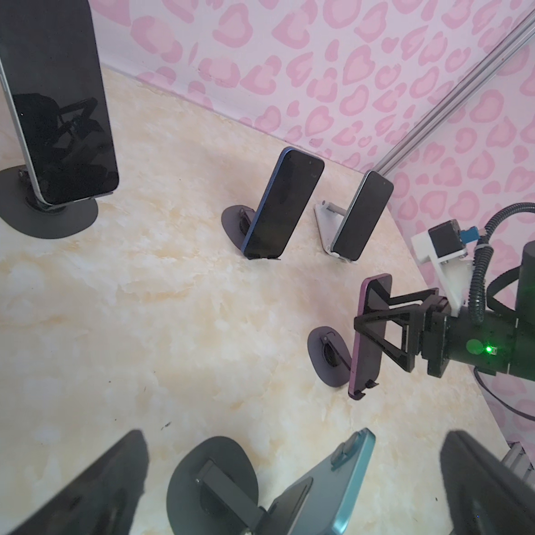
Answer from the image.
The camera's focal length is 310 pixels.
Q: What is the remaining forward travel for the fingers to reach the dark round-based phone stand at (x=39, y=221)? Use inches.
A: Looks like 8.8 inches.
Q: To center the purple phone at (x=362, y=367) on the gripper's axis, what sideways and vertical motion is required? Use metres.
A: In the gripper's frame, pointing the fingers straight at the purple phone at (x=362, y=367) calls for a shift of 0.091 metres right and 0.189 metres down.
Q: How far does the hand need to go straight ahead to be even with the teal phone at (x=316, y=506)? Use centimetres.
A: I'd say 4.7 centimetres.
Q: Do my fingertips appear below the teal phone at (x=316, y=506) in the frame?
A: No.
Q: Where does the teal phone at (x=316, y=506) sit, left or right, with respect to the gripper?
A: The answer is right.
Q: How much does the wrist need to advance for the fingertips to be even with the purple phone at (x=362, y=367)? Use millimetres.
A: I'd say 237 millimetres.
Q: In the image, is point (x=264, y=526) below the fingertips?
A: Yes.
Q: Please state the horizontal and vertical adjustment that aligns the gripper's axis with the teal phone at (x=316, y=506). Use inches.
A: The in-plane displacement from the gripper axis to the teal phone at (x=316, y=506) amounts to 0.6 inches right and 4.6 inches down.
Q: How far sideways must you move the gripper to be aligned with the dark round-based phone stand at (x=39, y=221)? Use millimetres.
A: 238 millimetres left to line up with the dark round-based phone stand at (x=39, y=221).
